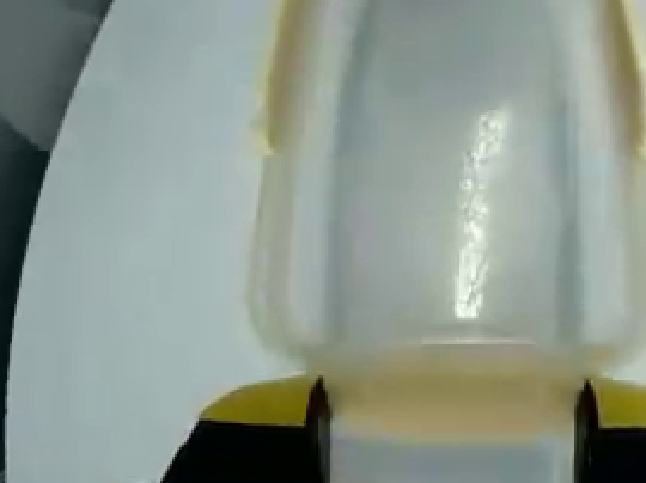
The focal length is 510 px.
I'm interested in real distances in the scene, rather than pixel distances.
From pixel 106,190 to pixel 192,221 it is 6.2 cm.
Pixel 192,221 is at a depth of 25.1 cm.
The camera is separated from pixel 132,37 by 29.6 cm.
In this image, pixel 106,190 is behind pixel 443,307 by roughly 8.7 cm.
The actual distance between pixel 185,221 and pixel 443,307 is close to 13.7 cm.
Of pixel 154,111 and pixel 240,405, the one in front from the camera's view is pixel 240,405.
Seen from the camera, pixel 185,221 lies at a depth of 25.2 cm.
The direct distance between pixel 240,405 and pixel 154,111 works out to 21.7 cm.
